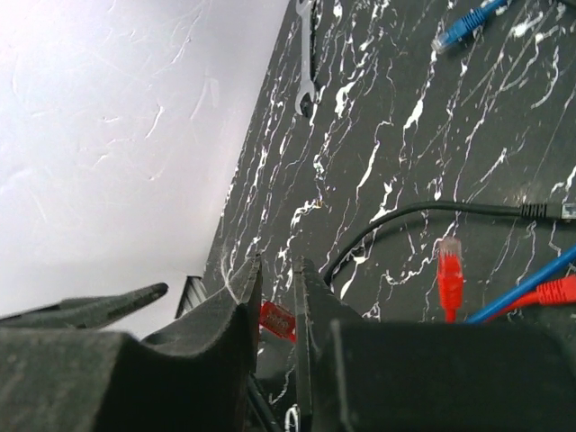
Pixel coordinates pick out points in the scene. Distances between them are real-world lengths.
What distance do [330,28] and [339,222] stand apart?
27.2 centimetres

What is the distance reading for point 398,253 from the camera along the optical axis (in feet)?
1.076

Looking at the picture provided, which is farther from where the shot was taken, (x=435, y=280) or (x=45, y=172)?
(x=45, y=172)

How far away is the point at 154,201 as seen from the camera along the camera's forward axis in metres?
0.690

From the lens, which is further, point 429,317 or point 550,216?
point 429,317

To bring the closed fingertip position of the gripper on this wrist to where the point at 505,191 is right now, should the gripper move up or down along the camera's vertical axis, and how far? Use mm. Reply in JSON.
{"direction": "up", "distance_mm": 36}

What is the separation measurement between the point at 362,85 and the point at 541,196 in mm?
238

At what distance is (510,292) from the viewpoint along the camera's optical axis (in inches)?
8.94

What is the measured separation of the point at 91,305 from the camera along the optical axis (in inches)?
7.06

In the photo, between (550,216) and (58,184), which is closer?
(550,216)

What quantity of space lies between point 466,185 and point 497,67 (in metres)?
0.090

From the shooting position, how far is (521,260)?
0.240 metres

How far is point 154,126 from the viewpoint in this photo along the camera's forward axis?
657 mm

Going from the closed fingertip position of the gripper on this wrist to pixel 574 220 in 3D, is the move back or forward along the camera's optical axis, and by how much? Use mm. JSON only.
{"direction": "forward", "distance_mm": 68}

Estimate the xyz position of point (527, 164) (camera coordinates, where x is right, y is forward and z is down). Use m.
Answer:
(0.157, 0.249, -0.034)

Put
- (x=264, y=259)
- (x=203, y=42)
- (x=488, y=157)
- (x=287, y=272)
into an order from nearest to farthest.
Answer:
1. (x=488, y=157)
2. (x=287, y=272)
3. (x=264, y=259)
4. (x=203, y=42)

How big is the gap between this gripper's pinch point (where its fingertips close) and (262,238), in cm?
40.2

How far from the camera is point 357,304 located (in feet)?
1.173

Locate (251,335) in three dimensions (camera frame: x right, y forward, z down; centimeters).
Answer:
(-0.9, 10.1, 3.1)

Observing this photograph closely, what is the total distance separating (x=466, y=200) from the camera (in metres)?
0.282

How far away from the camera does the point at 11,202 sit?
0.600m

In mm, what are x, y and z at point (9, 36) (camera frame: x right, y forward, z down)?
(-385, 547, -248)

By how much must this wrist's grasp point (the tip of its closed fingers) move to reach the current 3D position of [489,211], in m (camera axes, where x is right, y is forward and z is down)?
(0.138, 0.107, -0.022)

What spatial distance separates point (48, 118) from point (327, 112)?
42.4cm

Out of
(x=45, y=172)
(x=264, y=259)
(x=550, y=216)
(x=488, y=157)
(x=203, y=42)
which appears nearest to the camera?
(x=550, y=216)

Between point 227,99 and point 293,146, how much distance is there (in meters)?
0.233

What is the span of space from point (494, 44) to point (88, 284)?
685mm
